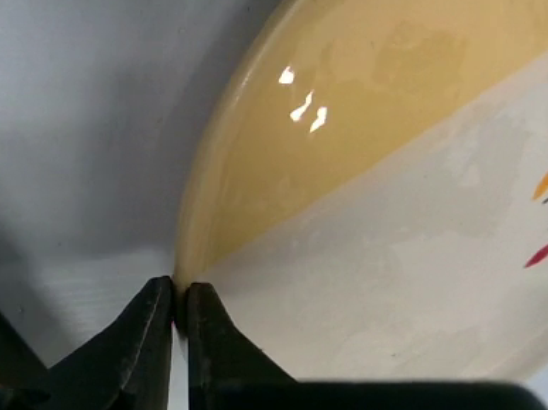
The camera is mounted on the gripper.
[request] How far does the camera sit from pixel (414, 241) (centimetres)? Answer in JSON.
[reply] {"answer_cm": 19.6}
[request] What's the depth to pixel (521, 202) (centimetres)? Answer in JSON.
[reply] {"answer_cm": 20.5}
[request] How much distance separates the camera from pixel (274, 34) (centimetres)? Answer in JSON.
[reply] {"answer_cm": 13.8}
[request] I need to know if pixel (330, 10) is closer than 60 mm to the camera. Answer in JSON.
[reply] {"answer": false}
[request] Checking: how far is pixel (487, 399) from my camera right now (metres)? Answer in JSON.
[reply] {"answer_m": 0.035}
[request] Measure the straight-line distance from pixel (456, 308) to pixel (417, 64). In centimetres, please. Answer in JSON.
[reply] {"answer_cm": 10.7}
